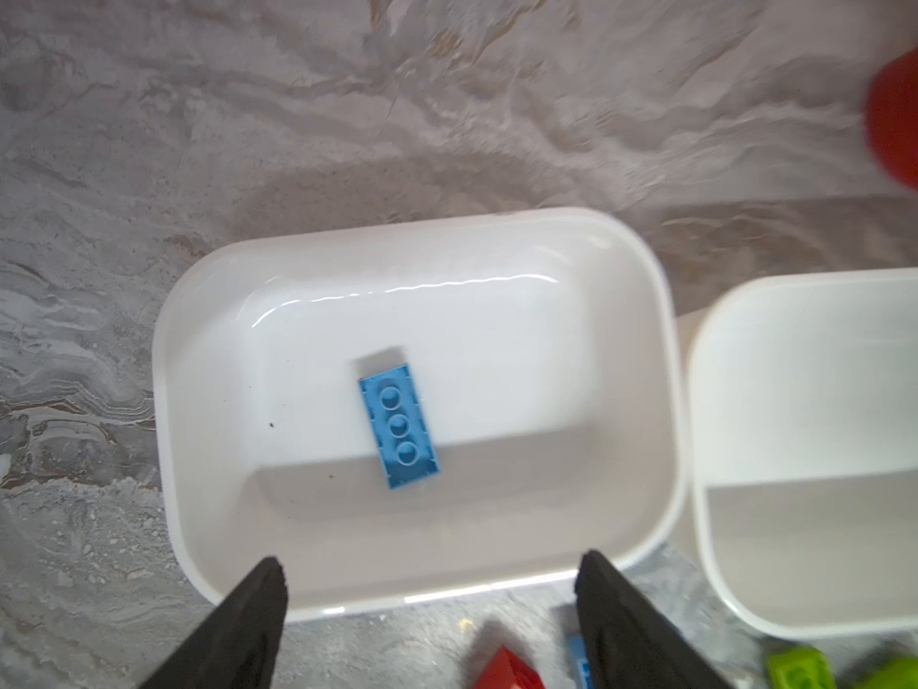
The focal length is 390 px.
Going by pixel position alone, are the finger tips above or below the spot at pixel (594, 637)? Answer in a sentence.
In the picture, the finger tips are above the spot at pixel (594, 637).

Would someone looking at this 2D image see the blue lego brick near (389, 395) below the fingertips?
No.

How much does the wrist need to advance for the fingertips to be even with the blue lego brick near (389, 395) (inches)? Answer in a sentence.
Along where the gripper points, the separation between its tips and the blue lego brick near (389, 395) is 5.2 in.

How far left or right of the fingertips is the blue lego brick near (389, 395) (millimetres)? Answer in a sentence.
The lateral move that lines the hand up with the blue lego brick near (389, 395) is 24 mm to the left.

